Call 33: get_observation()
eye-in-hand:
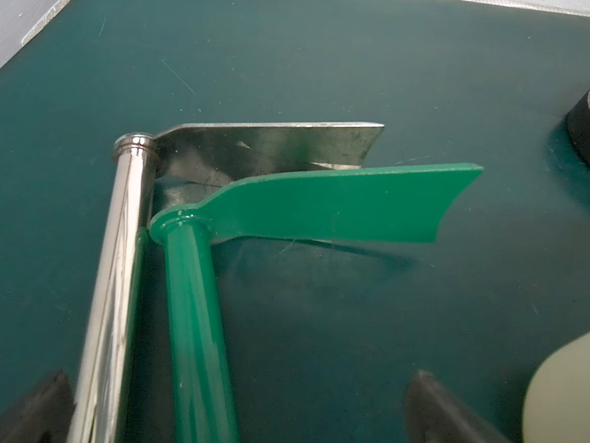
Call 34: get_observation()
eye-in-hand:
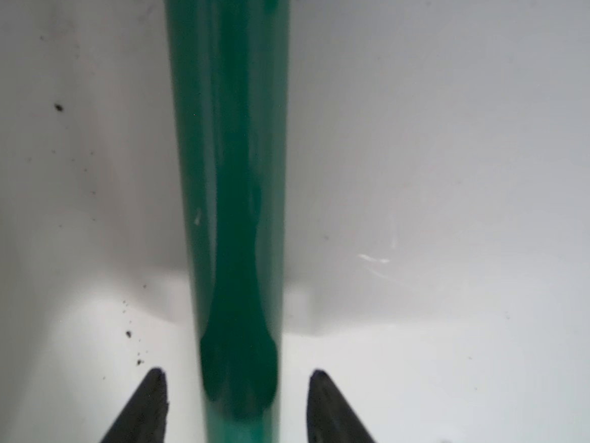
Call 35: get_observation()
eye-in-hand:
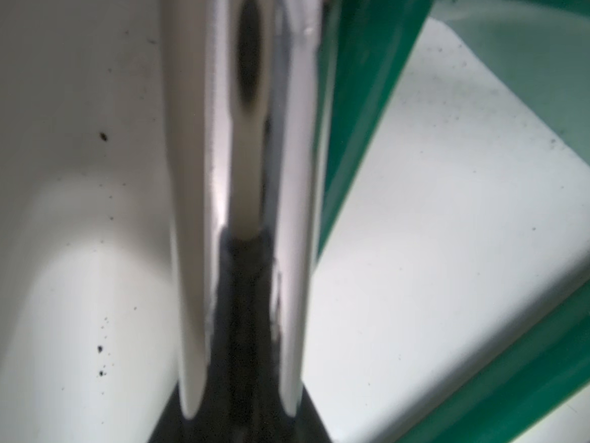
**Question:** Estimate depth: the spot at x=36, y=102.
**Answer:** 2.9in

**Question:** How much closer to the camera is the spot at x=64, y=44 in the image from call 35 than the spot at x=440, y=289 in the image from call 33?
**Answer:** 4.5in

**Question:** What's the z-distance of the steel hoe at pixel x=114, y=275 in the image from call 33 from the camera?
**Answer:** 5.4in

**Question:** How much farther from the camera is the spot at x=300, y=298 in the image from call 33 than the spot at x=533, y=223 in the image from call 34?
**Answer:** 3.0in

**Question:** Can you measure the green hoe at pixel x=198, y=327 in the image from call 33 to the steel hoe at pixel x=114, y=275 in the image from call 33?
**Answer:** 1.7in

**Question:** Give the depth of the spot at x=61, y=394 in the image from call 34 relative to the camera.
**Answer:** 4.7in

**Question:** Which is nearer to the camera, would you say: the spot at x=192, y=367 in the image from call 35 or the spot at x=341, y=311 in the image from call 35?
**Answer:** the spot at x=192, y=367 in the image from call 35

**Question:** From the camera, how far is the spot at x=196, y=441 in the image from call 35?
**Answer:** 2.7in

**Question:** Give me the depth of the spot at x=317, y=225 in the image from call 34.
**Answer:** 3.7in

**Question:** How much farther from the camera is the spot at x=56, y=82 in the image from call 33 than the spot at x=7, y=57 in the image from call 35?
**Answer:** 6.5in

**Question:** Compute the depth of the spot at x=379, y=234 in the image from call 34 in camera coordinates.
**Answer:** 3.7in

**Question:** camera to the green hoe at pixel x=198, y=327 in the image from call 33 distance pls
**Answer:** 5.3in

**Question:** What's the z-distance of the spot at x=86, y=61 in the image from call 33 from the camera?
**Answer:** 9.8in

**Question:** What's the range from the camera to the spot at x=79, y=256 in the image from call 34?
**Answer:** 3.7in

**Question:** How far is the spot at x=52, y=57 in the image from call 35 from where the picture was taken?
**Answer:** 2.8in

